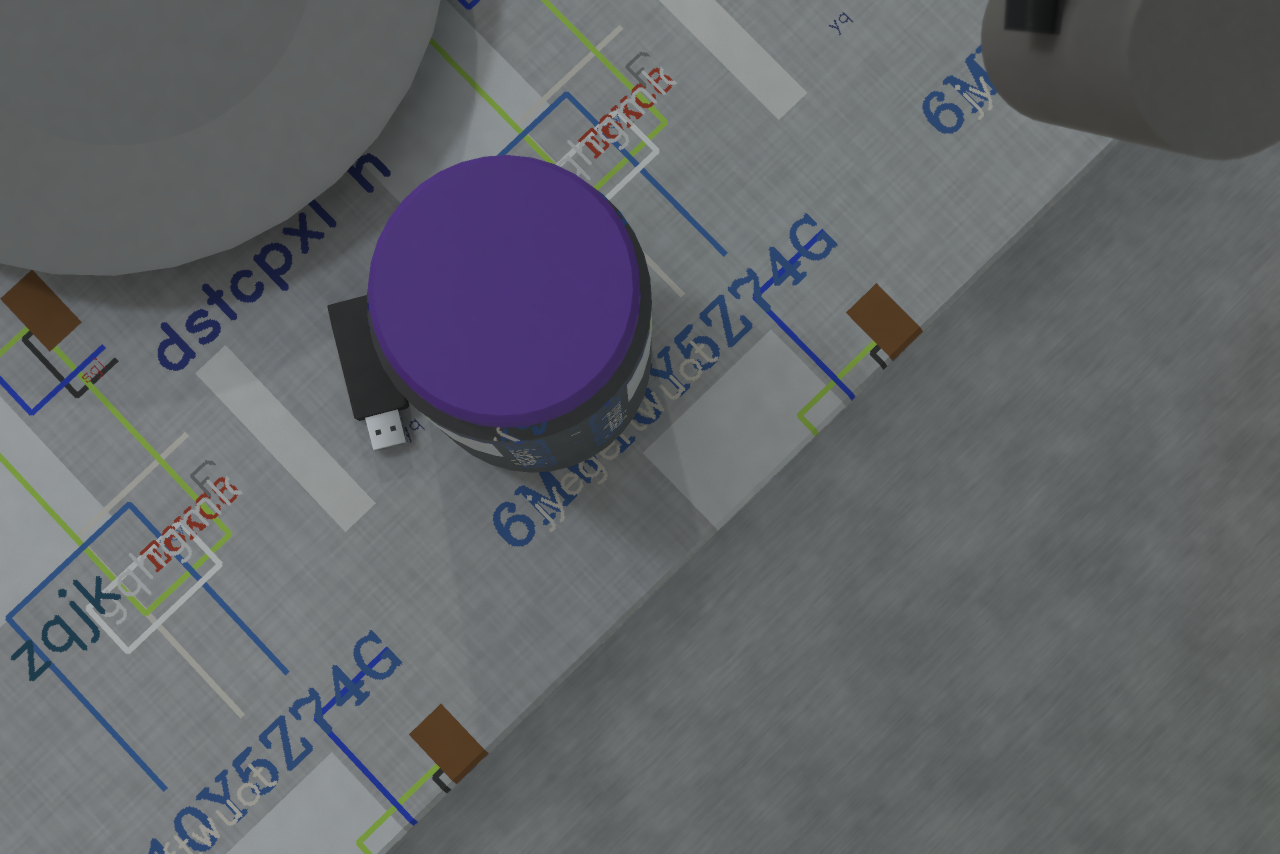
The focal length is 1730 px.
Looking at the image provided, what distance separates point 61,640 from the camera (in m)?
0.598

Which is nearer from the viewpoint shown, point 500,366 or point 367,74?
point 500,366

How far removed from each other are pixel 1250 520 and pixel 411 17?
45.33 inches

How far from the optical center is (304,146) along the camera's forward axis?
0.599 meters

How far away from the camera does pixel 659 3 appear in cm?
62.1

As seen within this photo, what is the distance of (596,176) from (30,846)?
302 mm

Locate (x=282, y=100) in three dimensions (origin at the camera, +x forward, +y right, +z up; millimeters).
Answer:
(609, -126, 115)

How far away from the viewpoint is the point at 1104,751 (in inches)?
59.87

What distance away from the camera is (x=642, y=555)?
60.0cm

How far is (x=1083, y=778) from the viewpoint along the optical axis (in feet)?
4.981

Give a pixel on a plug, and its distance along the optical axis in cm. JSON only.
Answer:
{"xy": [367, 375], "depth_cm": 59.9}

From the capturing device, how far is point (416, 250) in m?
0.474

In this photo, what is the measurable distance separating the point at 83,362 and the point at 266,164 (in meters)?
0.095

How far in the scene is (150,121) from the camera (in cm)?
61.3

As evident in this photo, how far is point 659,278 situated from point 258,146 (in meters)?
0.147

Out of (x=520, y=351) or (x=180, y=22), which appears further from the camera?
(x=180, y=22)

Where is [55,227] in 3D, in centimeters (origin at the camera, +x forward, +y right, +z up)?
(59.5, -20.1, 6.9)
